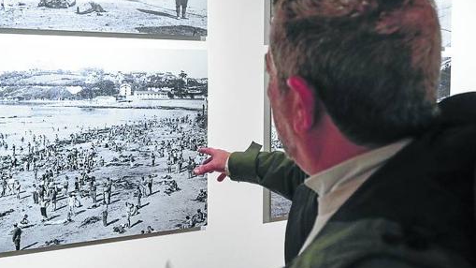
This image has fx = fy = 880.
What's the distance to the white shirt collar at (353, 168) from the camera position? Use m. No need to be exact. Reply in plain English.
About 1.11 metres.
